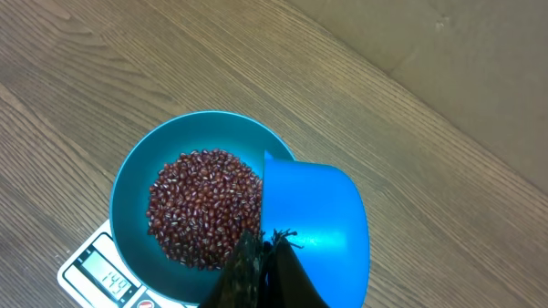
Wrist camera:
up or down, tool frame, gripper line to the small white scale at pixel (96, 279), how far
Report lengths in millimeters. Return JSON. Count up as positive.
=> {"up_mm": -175}
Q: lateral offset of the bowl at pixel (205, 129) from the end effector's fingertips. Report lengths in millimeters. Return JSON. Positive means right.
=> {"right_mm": -68}
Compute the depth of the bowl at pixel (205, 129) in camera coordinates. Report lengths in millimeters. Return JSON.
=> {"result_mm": 303}
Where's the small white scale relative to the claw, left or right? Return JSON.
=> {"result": "left"}
